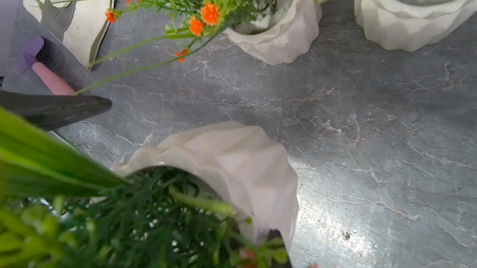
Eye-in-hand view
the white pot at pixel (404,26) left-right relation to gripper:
right
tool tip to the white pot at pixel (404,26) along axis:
11.5 cm
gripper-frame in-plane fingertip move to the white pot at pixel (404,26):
right: 10.7 cm / up: 6.3 cm
